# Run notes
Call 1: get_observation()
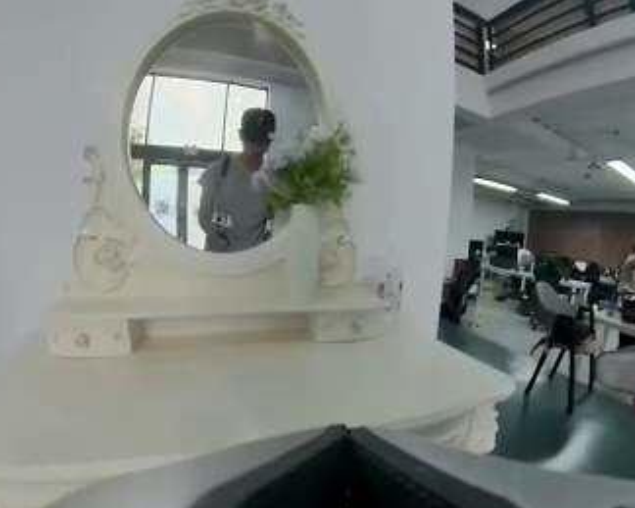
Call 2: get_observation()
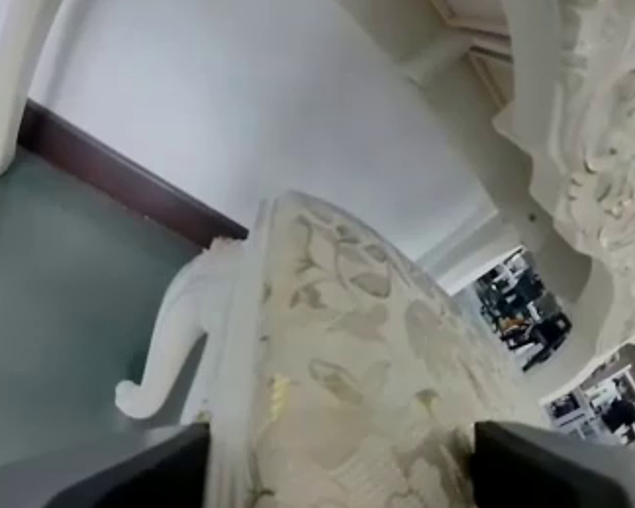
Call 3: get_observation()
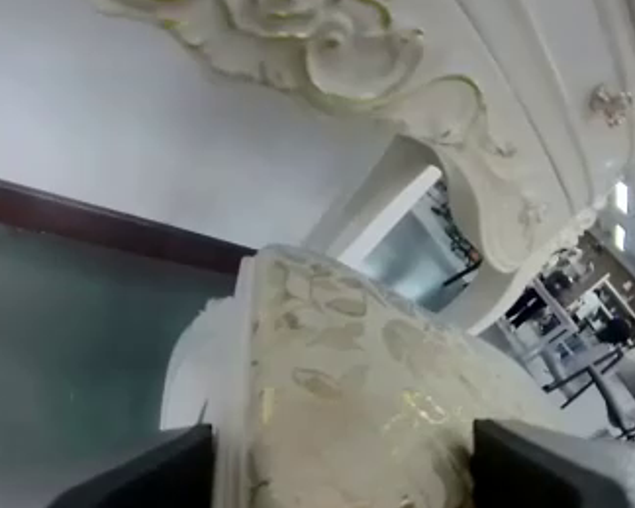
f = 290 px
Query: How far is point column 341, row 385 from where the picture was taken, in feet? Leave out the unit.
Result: 0.3
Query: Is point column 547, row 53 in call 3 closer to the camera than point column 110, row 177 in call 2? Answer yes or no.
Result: Yes
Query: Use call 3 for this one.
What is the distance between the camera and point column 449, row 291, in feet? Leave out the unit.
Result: 6.4
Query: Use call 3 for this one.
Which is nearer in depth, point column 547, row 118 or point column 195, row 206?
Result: point column 547, row 118
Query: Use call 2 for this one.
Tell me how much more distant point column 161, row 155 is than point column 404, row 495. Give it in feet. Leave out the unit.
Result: 1.7
